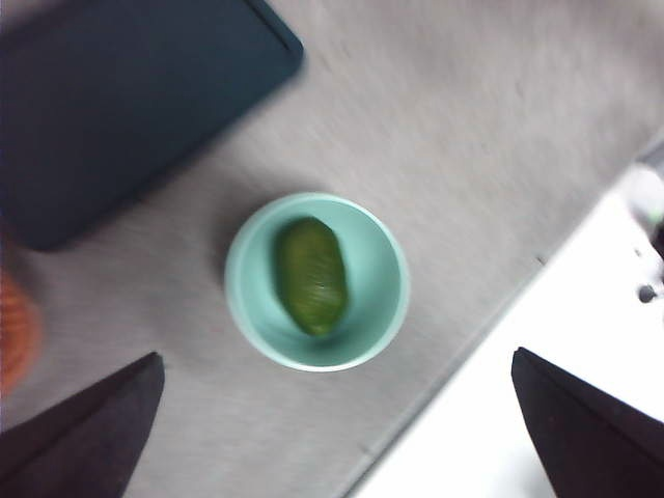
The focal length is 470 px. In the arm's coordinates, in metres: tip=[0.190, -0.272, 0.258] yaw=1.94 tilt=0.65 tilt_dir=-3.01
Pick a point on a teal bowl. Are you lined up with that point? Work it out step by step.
Teal bowl: pixel (377, 270)
Spot straight below the gripper: (286, 374)
Offset right in the picture ≈ 0.065 m
Offset up in the picture ≈ 0.076 m
Picture right, in the arm's axes = (cos(yaw), sin(yaw)) = (cos(1.94), sin(1.94)) = (-0.361, 0.933)
Picture up, in the arm's axes = (-sin(yaw), cos(yaw)) = (-0.933, -0.361)
Move = offset right * picture right + offset up * picture up = 0.065 * (-0.361, 0.933) + 0.076 * (-0.933, -0.361) = (-0.094, 0.033) m
New position = tip + move = (0.190, -0.272) + (-0.094, 0.033) = (0.096, -0.239) m
Distance to move = sqrt((-0.094)^2 + 0.033^2) = 0.100 m
Lined up (within 0.02 m)? 0.100 >= 0.02, so no
